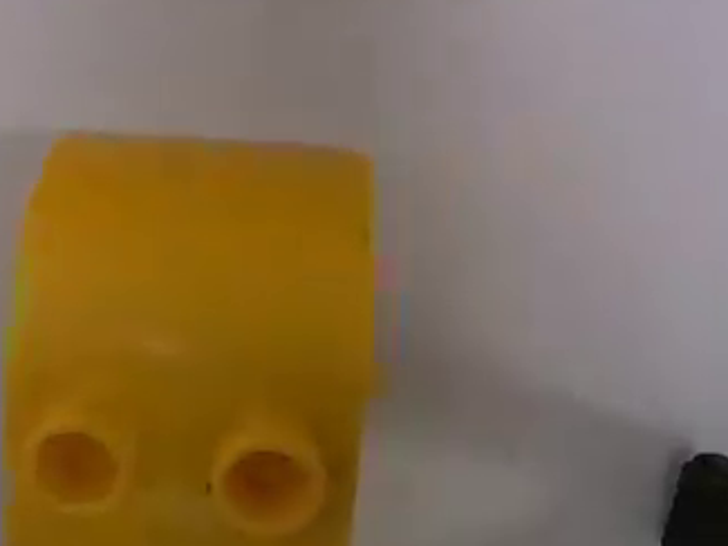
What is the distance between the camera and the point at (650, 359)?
9.9 centimeters.
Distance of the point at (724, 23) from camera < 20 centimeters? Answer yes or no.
Yes.
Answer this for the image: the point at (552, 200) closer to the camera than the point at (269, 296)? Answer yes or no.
No.
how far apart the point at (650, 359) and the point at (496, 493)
2.3 centimeters.
